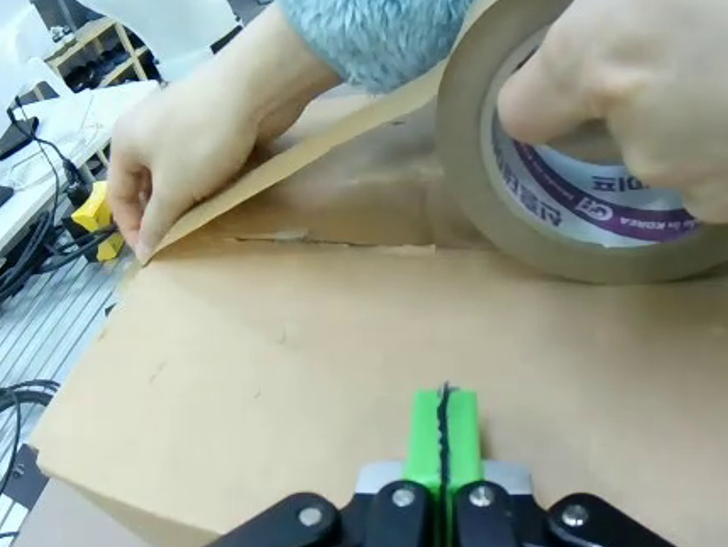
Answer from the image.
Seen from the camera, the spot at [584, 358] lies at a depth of 7 inches.
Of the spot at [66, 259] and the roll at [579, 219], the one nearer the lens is the roll at [579, 219].
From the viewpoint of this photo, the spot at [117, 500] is 7 inches away.
